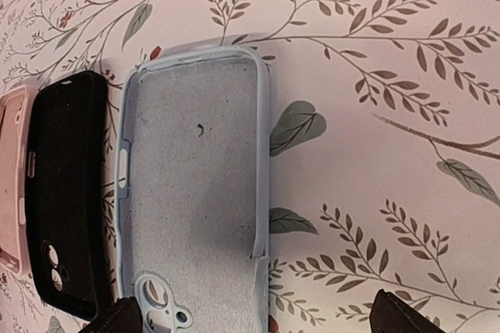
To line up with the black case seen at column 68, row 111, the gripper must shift left.
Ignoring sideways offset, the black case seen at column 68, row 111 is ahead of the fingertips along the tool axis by 9.6 centimetres.
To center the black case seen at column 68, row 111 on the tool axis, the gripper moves 11.9 centimetres left and 5.2 centimetres up.
